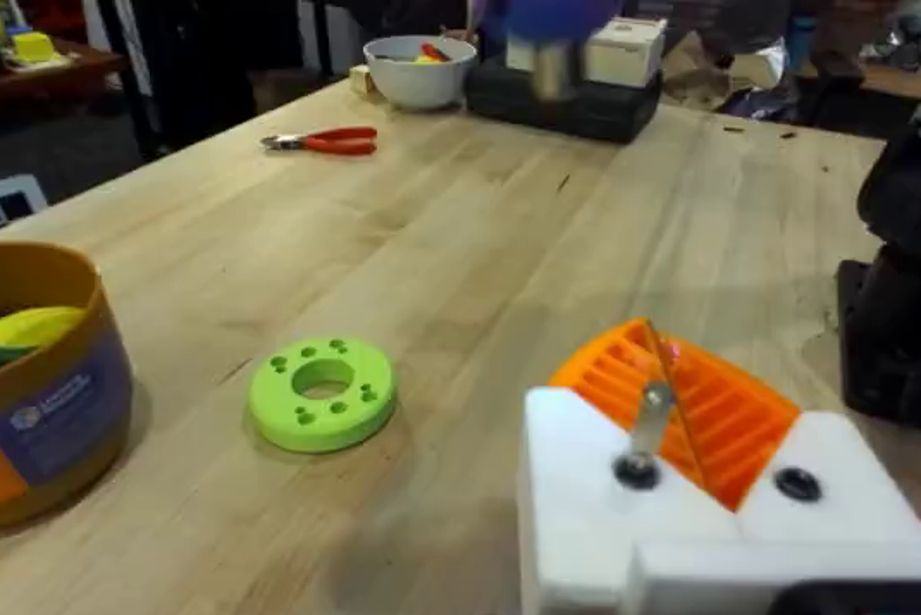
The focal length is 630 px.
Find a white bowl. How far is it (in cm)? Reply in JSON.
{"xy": [415, 64], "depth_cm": 78.5}
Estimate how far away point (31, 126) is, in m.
3.00
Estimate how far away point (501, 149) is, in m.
0.76
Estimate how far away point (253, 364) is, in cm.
42.3
